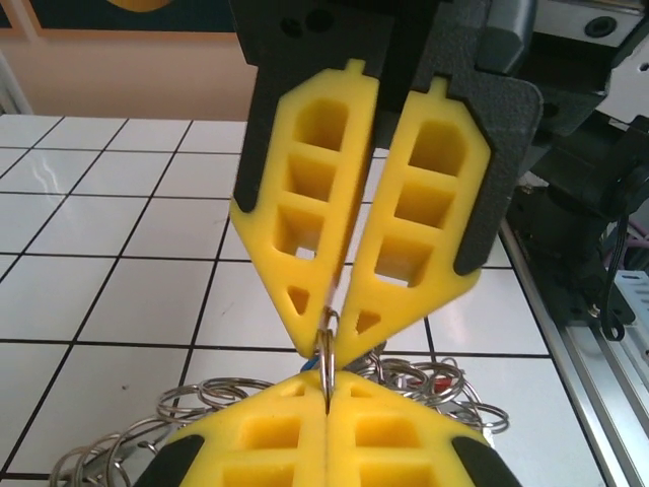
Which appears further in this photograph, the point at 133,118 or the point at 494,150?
the point at 133,118

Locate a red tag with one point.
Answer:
(441, 384)

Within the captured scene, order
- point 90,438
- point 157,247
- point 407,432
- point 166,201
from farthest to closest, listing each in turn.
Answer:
1. point 166,201
2. point 157,247
3. point 90,438
4. point 407,432

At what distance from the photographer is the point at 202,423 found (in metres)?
0.069

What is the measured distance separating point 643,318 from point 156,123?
0.647 m

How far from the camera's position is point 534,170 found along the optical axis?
14.27 inches

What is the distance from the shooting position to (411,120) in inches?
3.25

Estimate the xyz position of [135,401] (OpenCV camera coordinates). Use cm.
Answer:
(-14.0, 11.6, 29.8)

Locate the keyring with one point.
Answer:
(327,355)

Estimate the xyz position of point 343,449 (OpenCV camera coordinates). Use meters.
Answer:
(0.003, 0.031, 0.061)

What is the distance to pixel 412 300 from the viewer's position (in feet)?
0.280

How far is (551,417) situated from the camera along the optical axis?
0.966ft

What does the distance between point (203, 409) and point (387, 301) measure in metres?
0.249

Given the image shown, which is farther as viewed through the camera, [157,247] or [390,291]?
[157,247]

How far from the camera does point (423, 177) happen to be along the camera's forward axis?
0.083 meters

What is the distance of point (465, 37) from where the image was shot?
8.0 centimetres

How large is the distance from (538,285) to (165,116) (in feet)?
2.001

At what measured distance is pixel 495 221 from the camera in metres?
0.082

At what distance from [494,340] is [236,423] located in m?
0.321
